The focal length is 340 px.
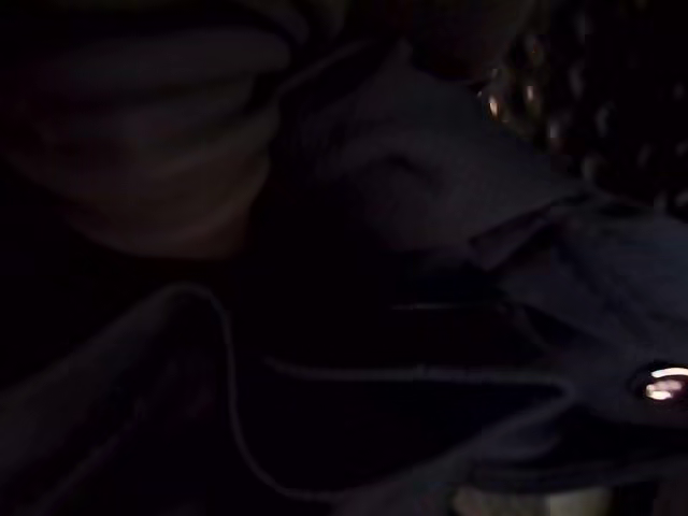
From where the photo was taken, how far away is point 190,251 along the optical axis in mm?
69

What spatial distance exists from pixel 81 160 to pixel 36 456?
4.9 centimetres

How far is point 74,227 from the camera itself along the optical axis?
0.215 ft

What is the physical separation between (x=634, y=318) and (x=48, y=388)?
111mm

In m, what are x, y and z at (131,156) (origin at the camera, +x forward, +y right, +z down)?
(0.055, -0.032, -0.019)

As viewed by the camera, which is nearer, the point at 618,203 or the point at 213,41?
the point at 213,41

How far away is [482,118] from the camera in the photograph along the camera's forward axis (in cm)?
7.1

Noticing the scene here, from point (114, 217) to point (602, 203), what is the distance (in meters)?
0.10

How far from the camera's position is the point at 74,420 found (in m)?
0.06

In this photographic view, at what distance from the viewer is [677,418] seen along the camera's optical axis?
0.07m

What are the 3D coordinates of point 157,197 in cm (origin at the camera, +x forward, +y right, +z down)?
(6.0, -3.0, -1.4)

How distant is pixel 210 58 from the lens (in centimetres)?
5.2

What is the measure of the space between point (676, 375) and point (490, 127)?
0.210 ft

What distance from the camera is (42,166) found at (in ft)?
0.19

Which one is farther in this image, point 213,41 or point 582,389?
point 582,389

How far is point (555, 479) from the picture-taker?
7.3 cm

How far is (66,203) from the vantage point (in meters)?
0.06

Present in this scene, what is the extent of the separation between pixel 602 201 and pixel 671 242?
15mm

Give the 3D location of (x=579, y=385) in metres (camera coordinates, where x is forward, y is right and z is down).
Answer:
(0.071, 0.053, 0.023)
